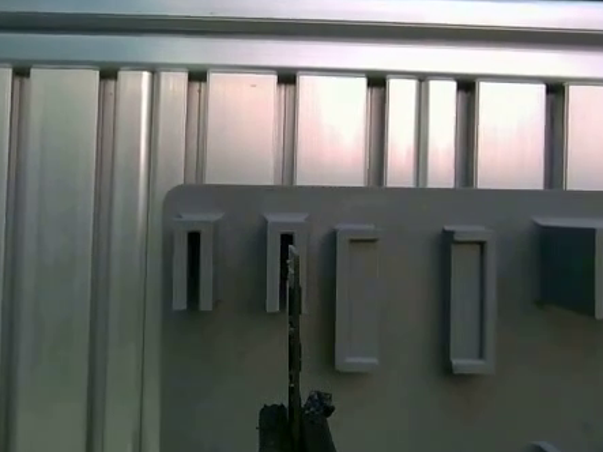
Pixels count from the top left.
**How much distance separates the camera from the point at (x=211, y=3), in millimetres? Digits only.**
229

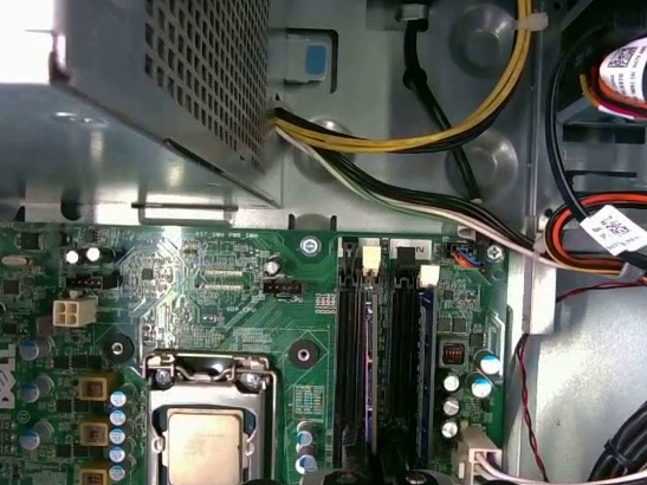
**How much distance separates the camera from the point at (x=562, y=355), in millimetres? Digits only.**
194

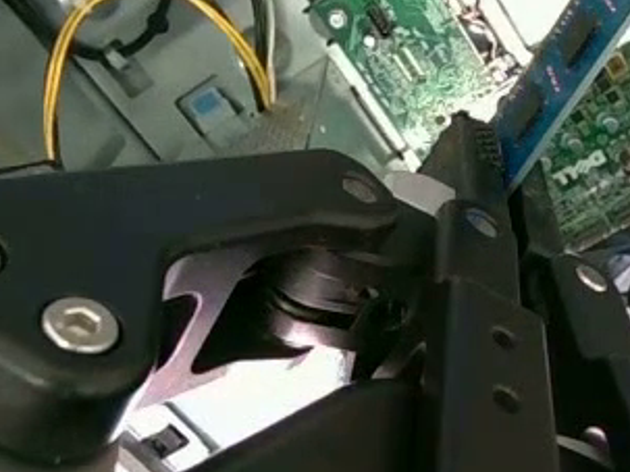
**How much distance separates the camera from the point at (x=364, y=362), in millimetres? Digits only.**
116

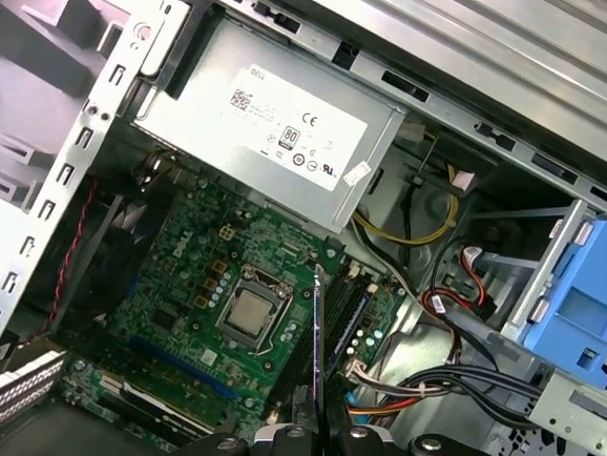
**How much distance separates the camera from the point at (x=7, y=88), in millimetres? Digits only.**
380

